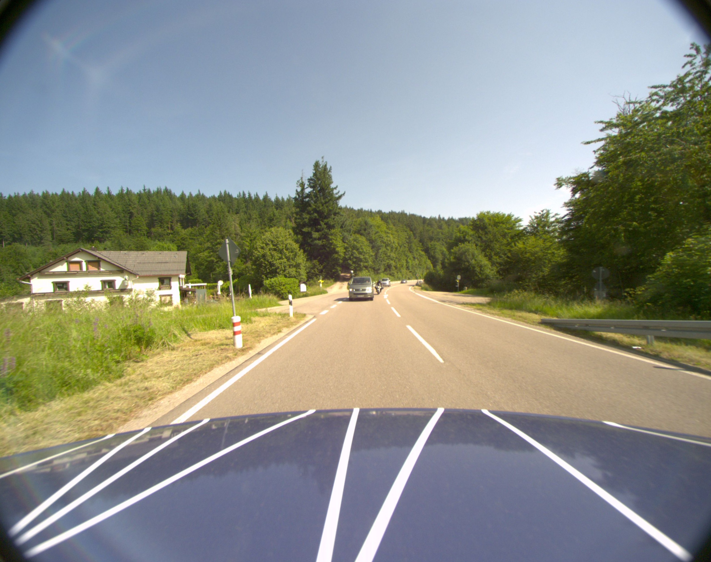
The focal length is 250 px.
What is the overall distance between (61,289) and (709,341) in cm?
5294

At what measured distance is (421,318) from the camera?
1081 centimetres

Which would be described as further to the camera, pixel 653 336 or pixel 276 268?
pixel 276 268

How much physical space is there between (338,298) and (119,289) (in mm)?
33400

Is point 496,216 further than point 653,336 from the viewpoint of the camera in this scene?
Yes

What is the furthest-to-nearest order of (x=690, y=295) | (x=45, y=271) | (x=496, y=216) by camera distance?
(x=496, y=216) → (x=45, y=271) → (x=690, y=295)

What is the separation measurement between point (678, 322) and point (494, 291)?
25575 mm

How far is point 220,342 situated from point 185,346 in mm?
854

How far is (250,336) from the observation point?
7.84 m

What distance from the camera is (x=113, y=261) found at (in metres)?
34.9

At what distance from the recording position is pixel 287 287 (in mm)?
38527

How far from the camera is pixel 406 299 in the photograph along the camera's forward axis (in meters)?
20.9

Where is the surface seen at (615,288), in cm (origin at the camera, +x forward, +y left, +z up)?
(2127, -2207, -43)

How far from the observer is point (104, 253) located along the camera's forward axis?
3679cm

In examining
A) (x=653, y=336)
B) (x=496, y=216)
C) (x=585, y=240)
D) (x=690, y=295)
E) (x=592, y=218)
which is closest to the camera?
(x=653, y=336)

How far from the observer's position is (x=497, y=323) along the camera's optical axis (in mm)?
9217

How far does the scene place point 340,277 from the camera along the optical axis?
61356mm

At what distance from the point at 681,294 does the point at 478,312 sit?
21.1ft

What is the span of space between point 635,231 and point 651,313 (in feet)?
35.7

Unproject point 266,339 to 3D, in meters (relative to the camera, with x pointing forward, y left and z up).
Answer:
(7.32, 2.66, -1.63)

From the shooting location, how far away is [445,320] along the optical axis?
32.5ft

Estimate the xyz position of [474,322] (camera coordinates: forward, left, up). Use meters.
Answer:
(9.40, -4.43, -1.46)
